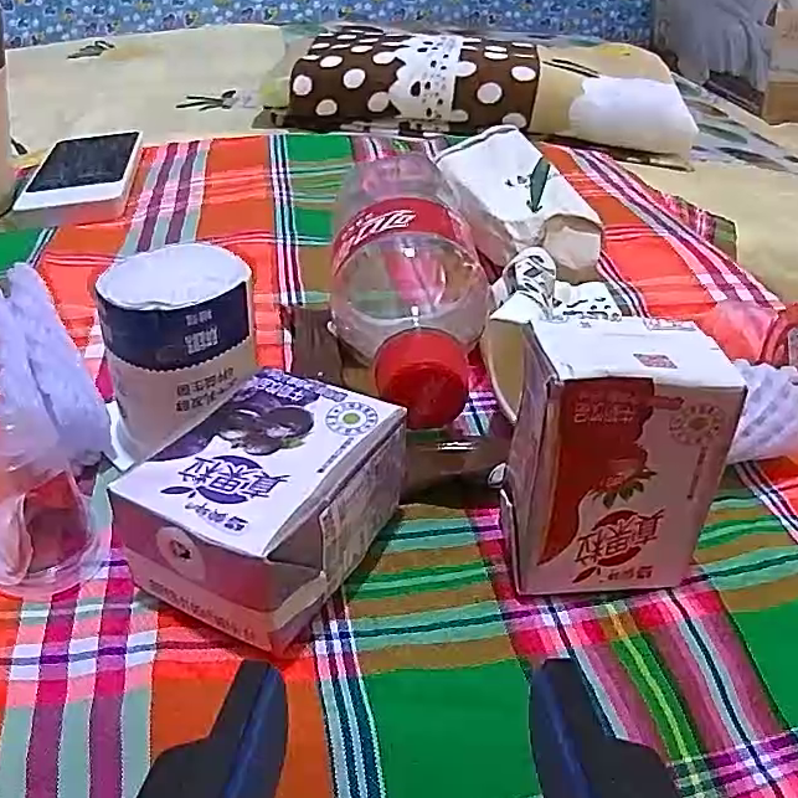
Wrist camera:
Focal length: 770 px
Input: Viewed in portrait after an anticlockwise quarter-turn, does the blue-white can at (176, 345) lie toward the bottom or top?
a. top
b. bottom
Output: b.
Input: If the phone at (83, 171) and the cola bottle at (406, 283) swapped places, would the phone at (83, 171) end up closer to the camera than it is now?
a. no
b. yes
Output: b.
Input: Scanning the image right to left, which of the cola bottle at (406, 283) or the phone at (83, 171) would the arm reach last?
a. the phone
b. the cola bottle
Output: a.
Input: Which way in the image should the cola bottle at (406, 283) be dragged so it ends up nearer the phone at (83, 171), left or right?
a. right
b. left
Output: b.
